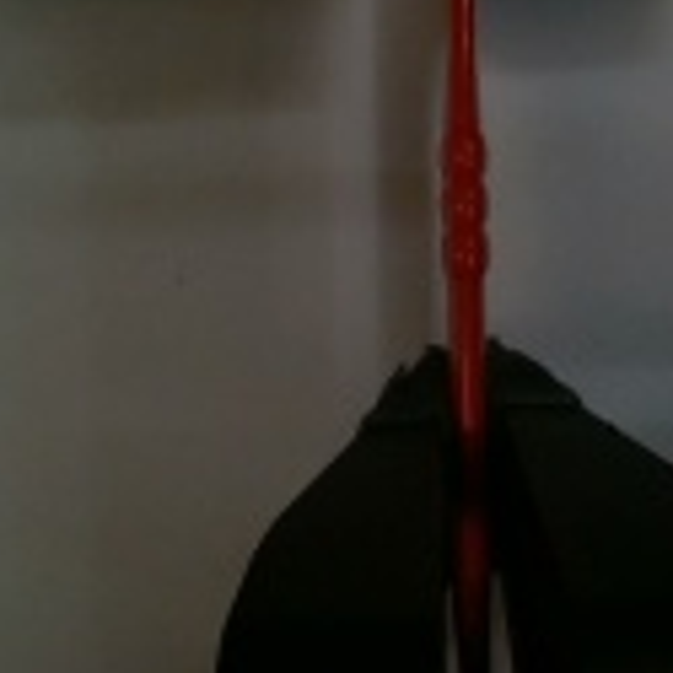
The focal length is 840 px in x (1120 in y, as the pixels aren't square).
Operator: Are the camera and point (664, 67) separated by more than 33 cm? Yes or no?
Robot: No.
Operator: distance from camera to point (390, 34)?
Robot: ~14.9 cm.
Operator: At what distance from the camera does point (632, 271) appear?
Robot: ~14.6 cm.
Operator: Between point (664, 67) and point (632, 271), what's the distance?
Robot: ~2.8 cm.
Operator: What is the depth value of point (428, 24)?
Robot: ~14.7 cm.
